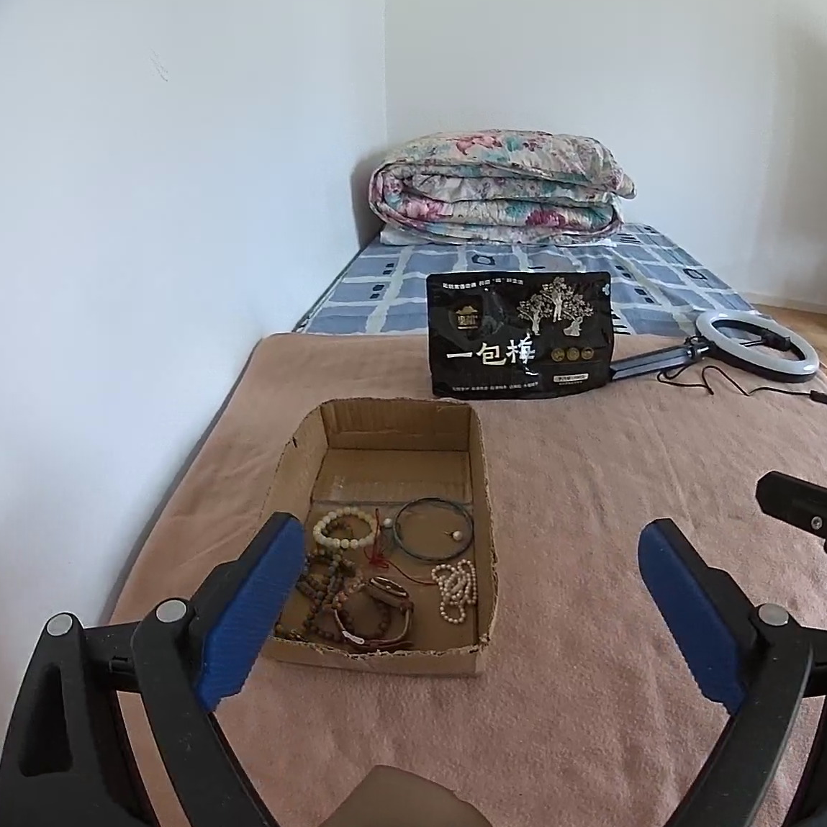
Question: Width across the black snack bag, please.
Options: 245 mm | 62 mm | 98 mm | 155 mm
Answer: 155 mm

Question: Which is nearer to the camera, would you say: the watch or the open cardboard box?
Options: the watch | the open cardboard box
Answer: the watch

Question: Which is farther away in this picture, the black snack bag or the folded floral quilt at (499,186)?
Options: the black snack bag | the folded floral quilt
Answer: the folded floral quilt

